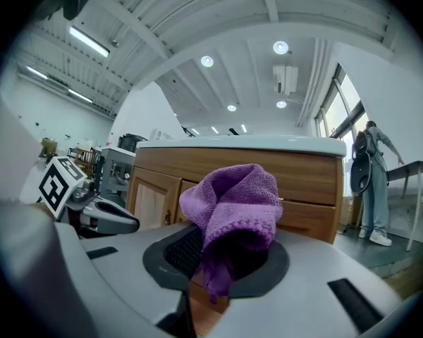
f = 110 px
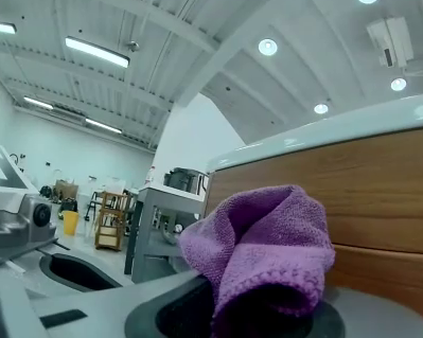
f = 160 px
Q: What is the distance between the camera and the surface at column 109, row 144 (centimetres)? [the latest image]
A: That's 507.7 cm.
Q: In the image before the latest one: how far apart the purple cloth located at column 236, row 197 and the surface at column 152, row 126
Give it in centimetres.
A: approx 426.1 cm
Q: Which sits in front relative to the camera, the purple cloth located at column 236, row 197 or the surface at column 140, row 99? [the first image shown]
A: It's the purple cloth located at column 236, row 197.
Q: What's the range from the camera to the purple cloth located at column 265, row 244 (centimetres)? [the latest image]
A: Close to 7.8 cm.
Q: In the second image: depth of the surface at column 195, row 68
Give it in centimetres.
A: Depth: 251.6 cm.
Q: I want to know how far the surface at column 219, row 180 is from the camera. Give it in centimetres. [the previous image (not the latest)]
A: 10.1 cm.
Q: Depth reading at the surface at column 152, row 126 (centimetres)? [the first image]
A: Roughly 342.7 cm from the viewpoint.
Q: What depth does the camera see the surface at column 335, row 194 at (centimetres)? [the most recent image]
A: 8.6 cm, roughly.
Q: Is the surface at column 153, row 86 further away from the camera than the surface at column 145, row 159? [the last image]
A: No
